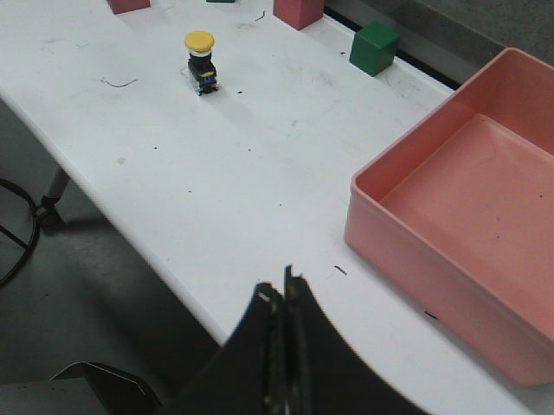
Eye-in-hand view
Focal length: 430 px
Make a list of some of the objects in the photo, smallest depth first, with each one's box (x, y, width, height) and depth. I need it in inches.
pink plastic bin: [345, 48, 209, 338]; 19.6 in
yellow push button: [184, 31, 31, 23]; 21.3 in
green block: [350, 21, 50, 55]; 23.7 in

